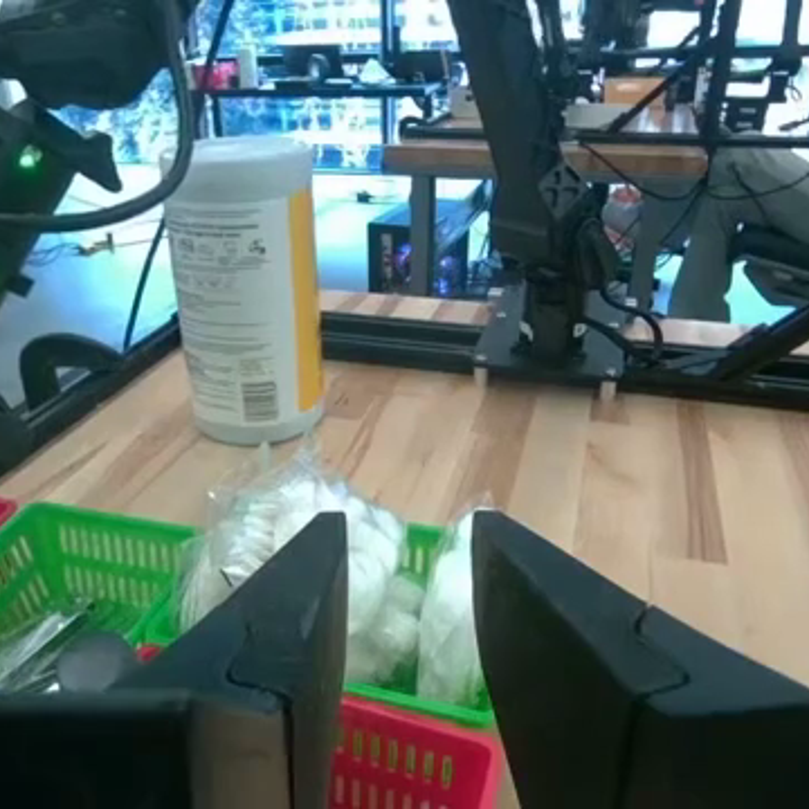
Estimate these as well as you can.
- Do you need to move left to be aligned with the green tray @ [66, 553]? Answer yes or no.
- yes
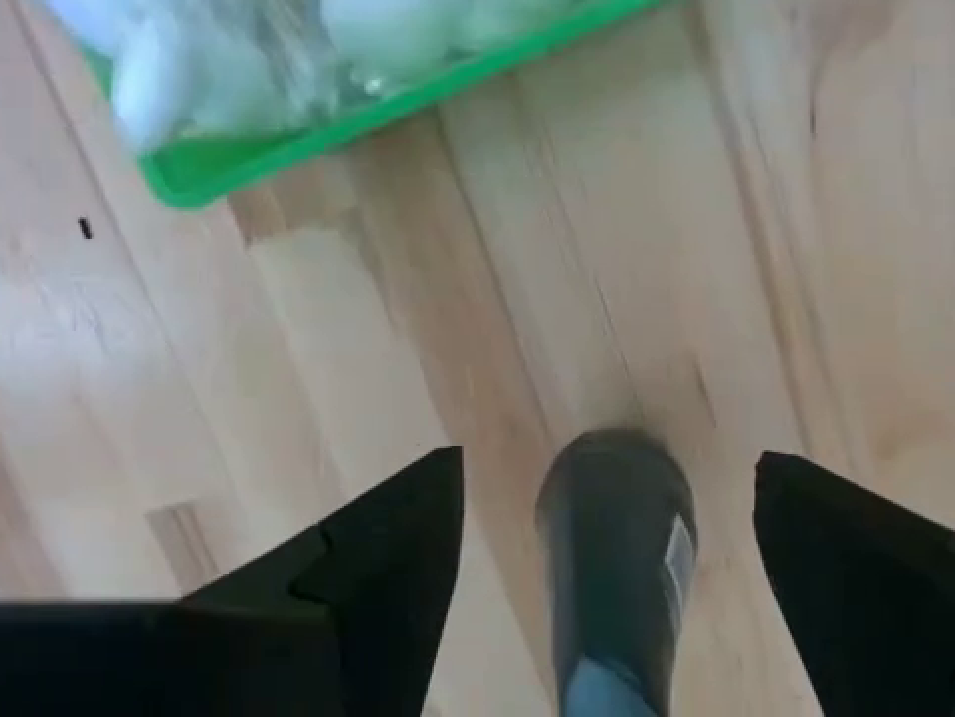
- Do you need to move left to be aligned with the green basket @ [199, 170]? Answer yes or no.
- yes
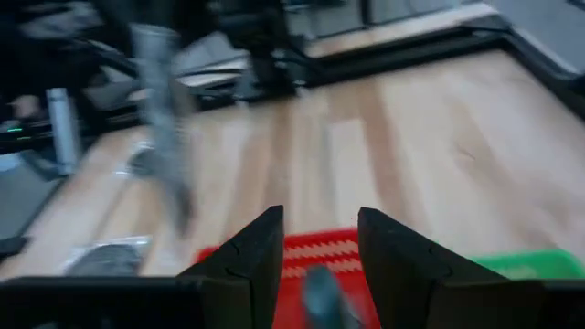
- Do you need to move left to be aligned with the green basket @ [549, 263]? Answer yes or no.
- no
